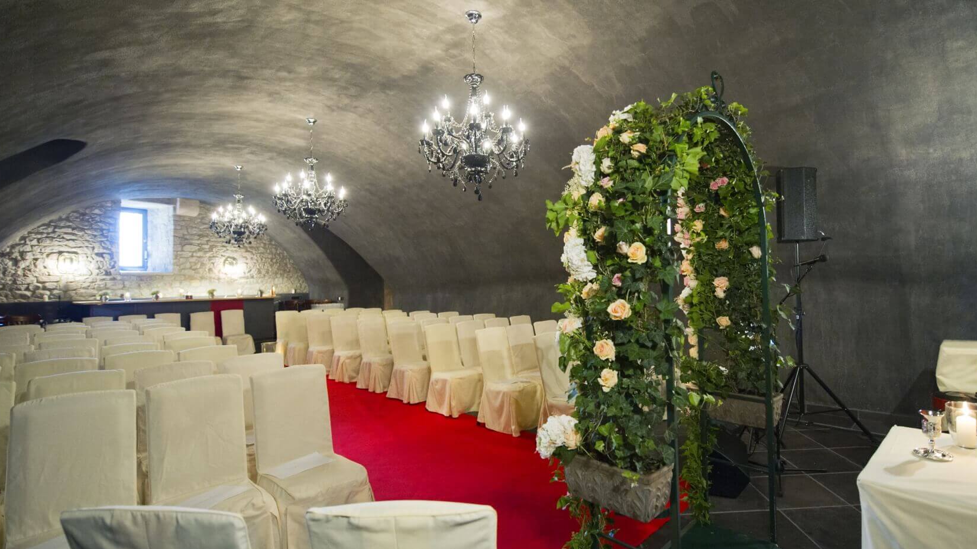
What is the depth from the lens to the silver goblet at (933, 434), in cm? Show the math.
Edges: (932, 410), (932, 460)
True size parallel to the image plane ≈ 17.9 cm
Size in pixels = 460 - 410 = 50 px
Focal length ≈ 510 px
Distance = focal length × true size / size in pixels = 510 × 17.9 / 50 = 182.6 cm
